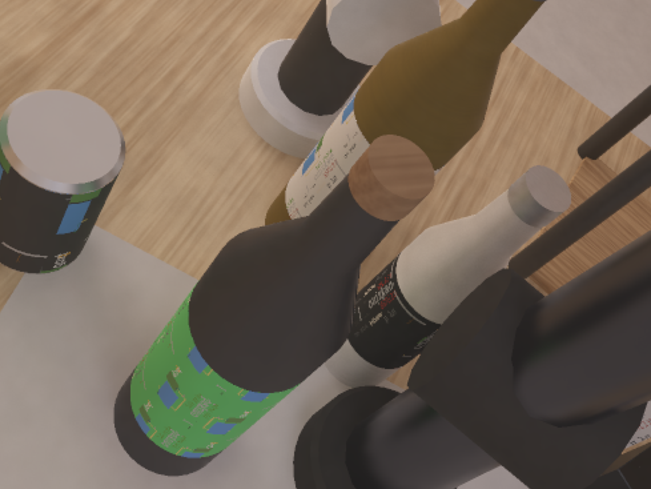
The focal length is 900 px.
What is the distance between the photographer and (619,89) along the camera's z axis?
8.465 ft

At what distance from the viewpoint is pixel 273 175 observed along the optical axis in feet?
2.375

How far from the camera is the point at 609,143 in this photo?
2.907 feet

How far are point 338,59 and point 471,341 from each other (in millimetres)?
302

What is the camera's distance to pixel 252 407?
1.539 ft

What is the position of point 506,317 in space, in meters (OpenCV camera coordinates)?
(0.089, 0.036, 0.448)

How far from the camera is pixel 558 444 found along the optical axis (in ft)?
1.471

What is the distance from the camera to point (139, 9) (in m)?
0.747

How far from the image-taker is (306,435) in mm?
600

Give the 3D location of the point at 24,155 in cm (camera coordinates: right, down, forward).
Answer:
(-17.0, -5.0, 50.4)

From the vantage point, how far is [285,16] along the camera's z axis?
0.822 metres
